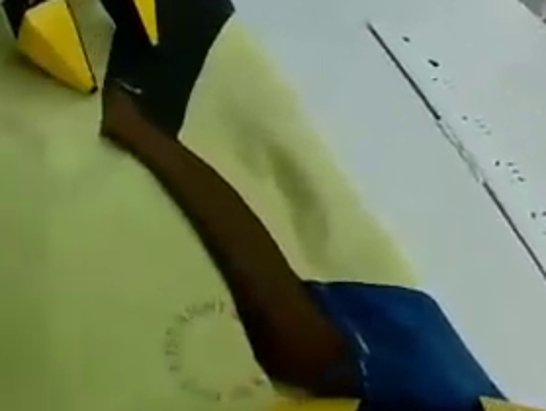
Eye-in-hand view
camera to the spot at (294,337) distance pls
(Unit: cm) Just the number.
12.3
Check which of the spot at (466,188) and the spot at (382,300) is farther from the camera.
spot at (466,188)
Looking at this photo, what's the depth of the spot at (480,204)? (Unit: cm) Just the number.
20.6
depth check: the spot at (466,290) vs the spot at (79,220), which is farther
spot at (466,290)
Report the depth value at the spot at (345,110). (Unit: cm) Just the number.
22.1
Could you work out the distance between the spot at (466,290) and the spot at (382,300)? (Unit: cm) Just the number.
5.7
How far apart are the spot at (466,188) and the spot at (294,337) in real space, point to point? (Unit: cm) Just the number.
14.4
